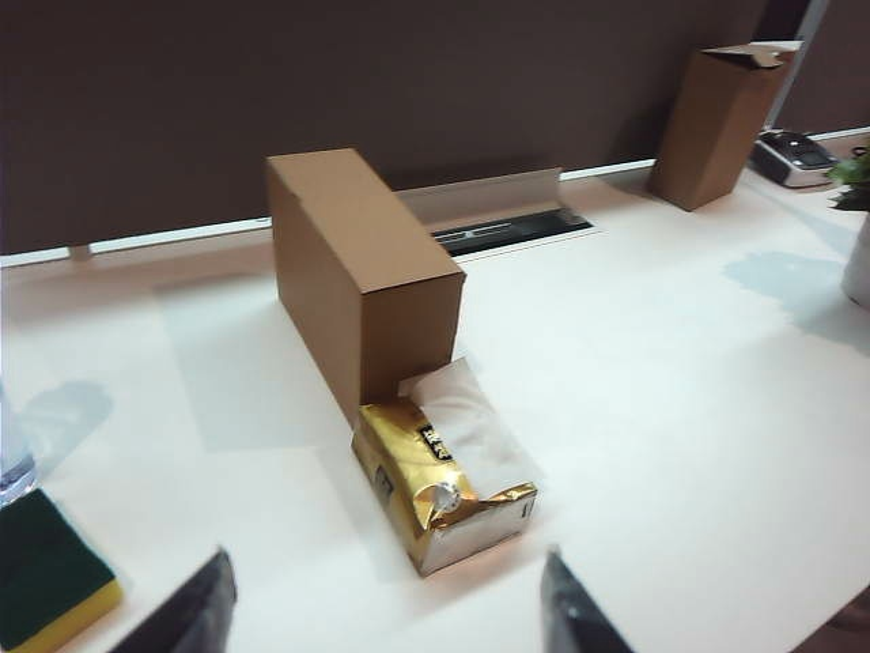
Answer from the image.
Which way, left or right in the camera's view, would the sponge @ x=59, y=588 move if kicked on the side turned toward the tissue pack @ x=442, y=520?
Options: right | left
left
If the arm is centered on the sponge and needs to be centered on the tissue pack, does it move left or right in the camera view?
Options: left | right
right
